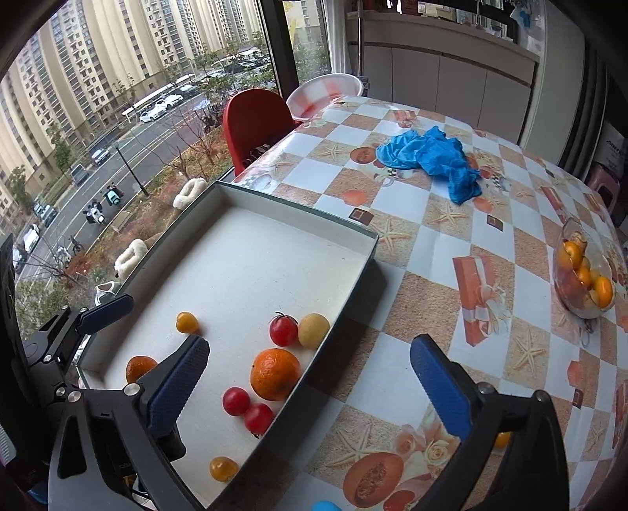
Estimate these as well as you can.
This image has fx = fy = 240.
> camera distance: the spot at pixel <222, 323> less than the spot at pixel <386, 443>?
No.
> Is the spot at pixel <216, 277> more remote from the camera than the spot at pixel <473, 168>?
No.
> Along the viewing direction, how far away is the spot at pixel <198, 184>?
80.8 cm.
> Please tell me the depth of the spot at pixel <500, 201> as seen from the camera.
24.8 cm.
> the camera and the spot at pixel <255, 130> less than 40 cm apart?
No.
